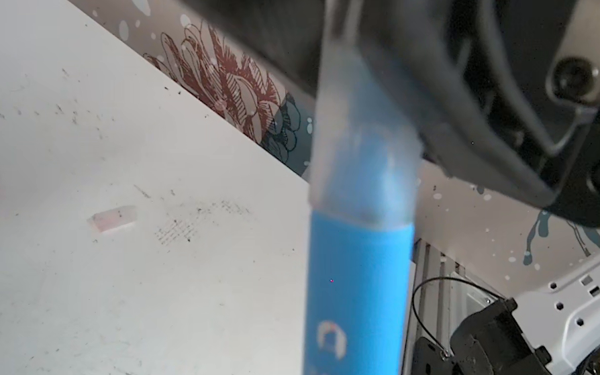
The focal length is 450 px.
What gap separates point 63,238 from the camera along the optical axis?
41.0 centimetres

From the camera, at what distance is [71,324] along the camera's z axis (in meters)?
0.362

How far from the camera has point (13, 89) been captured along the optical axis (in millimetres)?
504

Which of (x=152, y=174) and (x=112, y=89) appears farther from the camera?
(x=112, y=89)

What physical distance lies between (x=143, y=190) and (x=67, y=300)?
151mm

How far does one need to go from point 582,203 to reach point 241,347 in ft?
1.228

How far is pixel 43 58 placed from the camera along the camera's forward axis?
569 mm

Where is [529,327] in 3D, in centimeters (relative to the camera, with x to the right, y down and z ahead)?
(19.5, 11.0, 37.0)

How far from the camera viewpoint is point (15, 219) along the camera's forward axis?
40.1 centimetres

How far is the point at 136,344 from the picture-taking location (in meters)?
0.376

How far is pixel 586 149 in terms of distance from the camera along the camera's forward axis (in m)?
0.088

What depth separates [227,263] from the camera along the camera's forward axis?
48.5cm

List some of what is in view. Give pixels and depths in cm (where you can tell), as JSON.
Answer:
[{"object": "blue pen", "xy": [358, 339]}, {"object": "loose whitish cap", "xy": [113, 218], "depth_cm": 45.2}, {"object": "translucent pen cap", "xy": [353, 131]}]

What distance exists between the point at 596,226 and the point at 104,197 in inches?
17.75

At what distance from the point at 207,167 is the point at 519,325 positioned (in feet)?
1.282

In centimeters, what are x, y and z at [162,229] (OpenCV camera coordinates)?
(-13.7, 3.8, 47.5)

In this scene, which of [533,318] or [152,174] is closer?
[533,318]

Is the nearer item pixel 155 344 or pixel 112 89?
pixel 155 344
